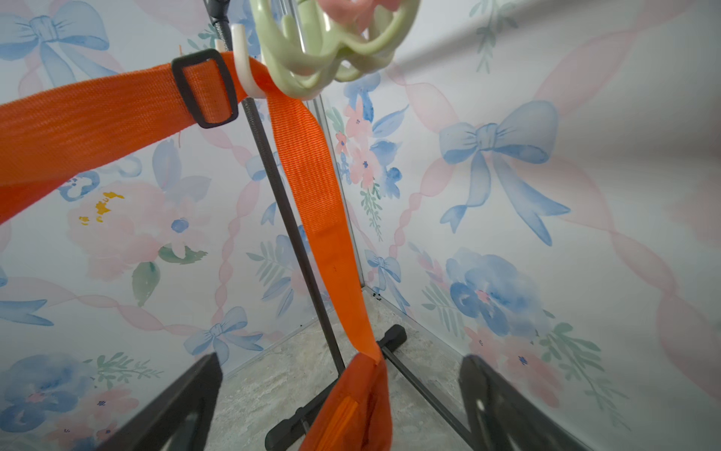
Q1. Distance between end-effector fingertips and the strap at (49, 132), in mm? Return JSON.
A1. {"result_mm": 168}

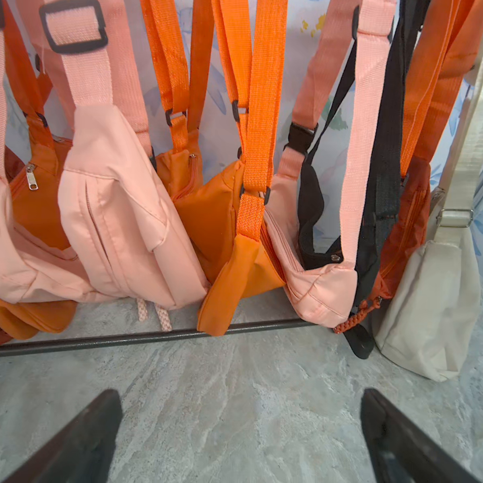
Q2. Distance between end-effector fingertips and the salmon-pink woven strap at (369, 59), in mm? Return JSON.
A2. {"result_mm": 246}

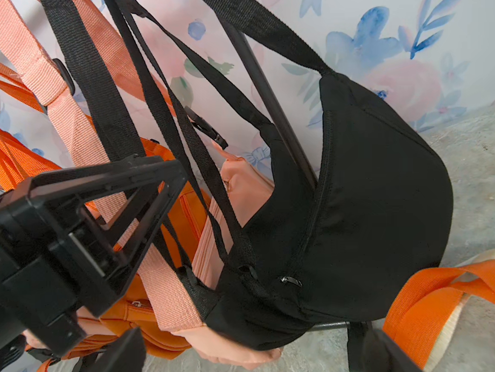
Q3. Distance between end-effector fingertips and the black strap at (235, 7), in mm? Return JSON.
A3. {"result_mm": 219}

